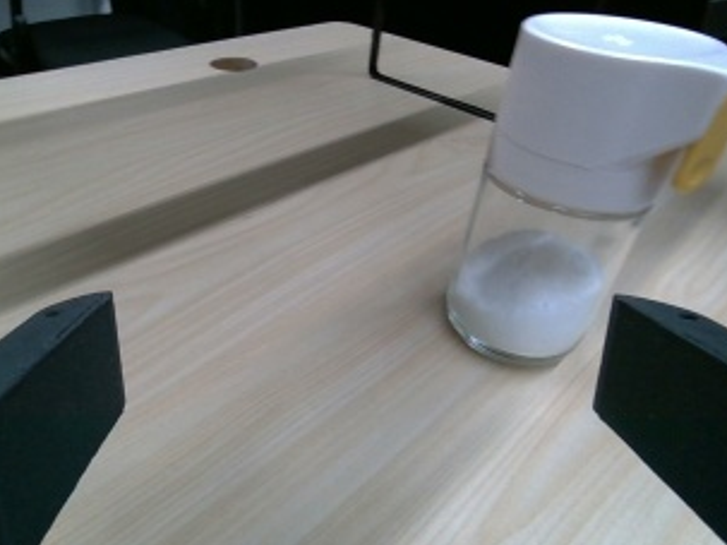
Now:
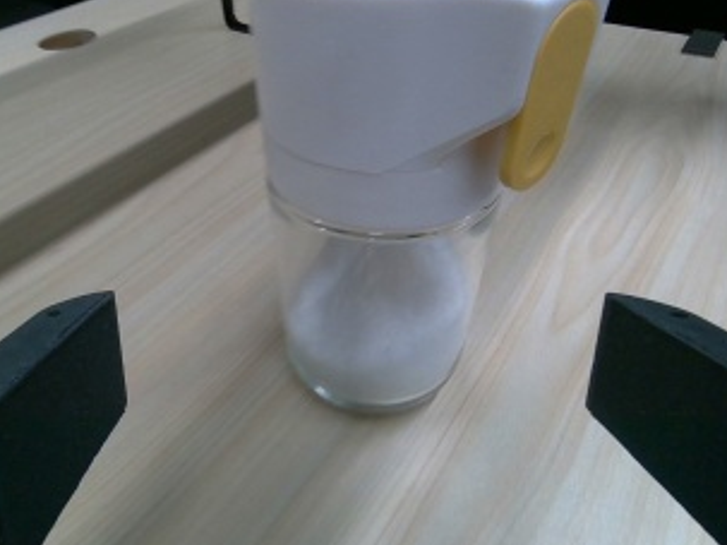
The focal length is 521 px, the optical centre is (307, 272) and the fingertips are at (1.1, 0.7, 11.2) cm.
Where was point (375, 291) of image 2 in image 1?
[541, 259]
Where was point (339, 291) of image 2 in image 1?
[513, 257]
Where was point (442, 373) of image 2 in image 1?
[570, 342]
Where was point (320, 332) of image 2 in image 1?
[490, 288]
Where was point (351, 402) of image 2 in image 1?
[497, 351]
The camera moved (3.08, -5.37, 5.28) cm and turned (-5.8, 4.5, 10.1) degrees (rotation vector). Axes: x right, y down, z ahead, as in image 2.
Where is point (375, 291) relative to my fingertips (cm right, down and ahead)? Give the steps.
Same point in image 1: (541, 259)
Lens distortion: small
With the camera's turn undone = (541, 259) rotated by (5.8, -4.5, -10.1) degrees = (486, 171)
Disparity in y = 171 - 291 = -120 px
Pixels from centre = 171 - 272 = -101 px
Depth = (focal length * move down - pixels from centre * move ahead) / disparity = (521 * (-5.37) - (-101) * 5.28) / (-120) = (-2797.77 - (-533.28)) / (-120) = -2264.49 / (-120) = 18.9 cm
Right of the camera = (x - centre x) * depth / focal length = (375 - 307) * 18.9 / 521 = 2.5 cm
Down from the camera = (y - centre y) * depth / focal length = (291 - 272) * 18.9 / 521 = 0.7 cm
Offset = (right, down, depth) - fingertips = (2.5, 0.7, 18.9) - (1.1, 0.7, 11.2) = (1.4, 0.0, 7.7) cm
Between the fingers? no
